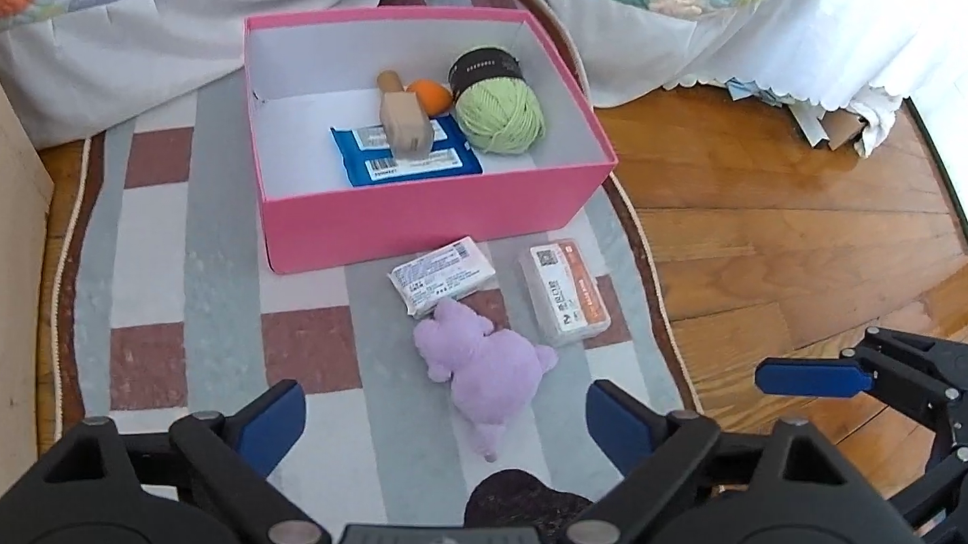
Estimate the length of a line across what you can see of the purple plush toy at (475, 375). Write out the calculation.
Physical span ≈ 10.0 cm
Edge pixels: (414, 337), (524, 407)
Span in the image = √((524 − 414)² + (407 − 337)²) = 130 px
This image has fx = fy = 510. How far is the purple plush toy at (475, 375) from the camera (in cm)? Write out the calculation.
Distance = focal length × physical span / span in the image = 510 × 10.0 / 130 = 39.2 cm
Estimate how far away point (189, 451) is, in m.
0.078
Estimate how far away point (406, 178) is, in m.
0.451
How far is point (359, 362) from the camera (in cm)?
38.9
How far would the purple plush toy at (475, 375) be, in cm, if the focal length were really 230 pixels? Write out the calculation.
Distance = focal length × physical span / span in the image = 230 × 10.0 / 130 = 17.7 cm
